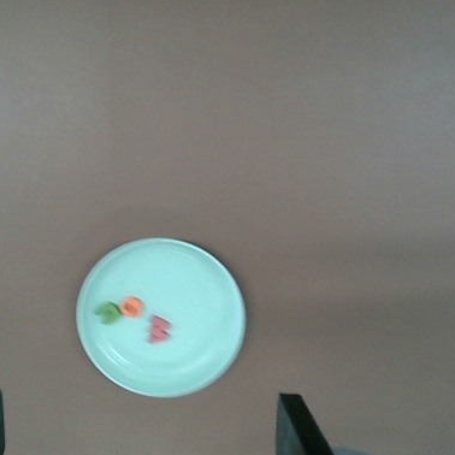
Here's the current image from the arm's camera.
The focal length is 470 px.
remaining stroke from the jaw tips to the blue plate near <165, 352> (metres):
0.41
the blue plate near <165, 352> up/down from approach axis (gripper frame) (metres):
0.14 down
